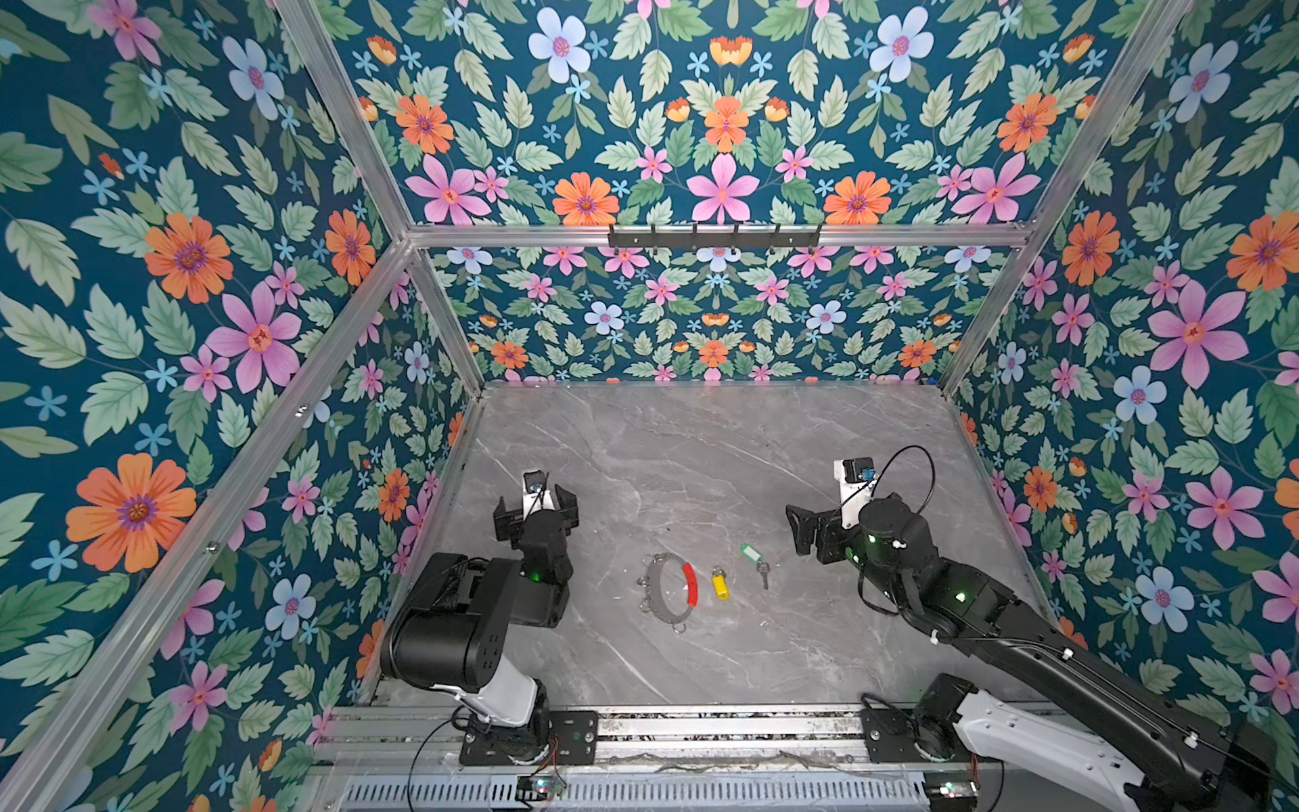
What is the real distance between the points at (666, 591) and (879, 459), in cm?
55.0
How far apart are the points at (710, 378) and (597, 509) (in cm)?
45.2
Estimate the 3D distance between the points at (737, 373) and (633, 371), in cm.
26.1
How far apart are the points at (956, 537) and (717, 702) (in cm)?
56.7
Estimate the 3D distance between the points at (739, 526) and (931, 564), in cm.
47.4
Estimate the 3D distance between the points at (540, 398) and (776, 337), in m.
0.589
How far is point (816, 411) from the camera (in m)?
1.185
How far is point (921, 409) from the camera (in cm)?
118.9
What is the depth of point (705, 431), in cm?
113.9
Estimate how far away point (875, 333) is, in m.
1.161
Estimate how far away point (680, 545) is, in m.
0.966
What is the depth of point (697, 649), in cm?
84.4
